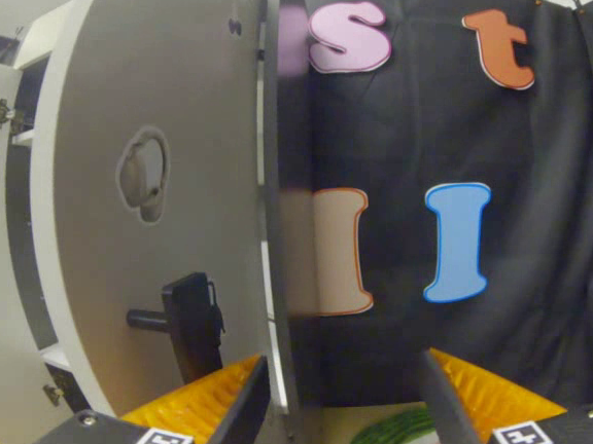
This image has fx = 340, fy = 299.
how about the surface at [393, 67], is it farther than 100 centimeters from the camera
Nope
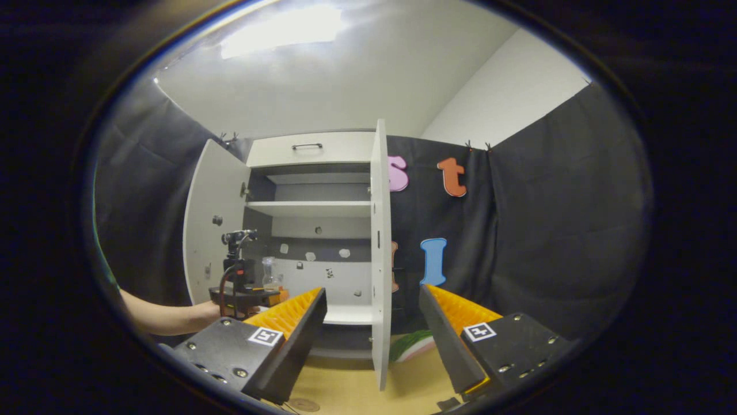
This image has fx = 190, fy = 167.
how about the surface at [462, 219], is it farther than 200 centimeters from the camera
Nope
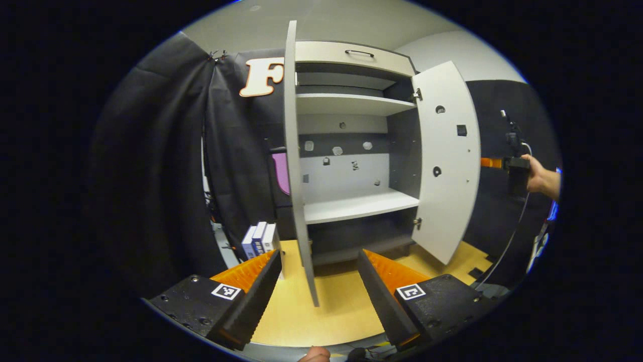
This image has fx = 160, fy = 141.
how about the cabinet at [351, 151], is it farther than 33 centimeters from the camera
Yep
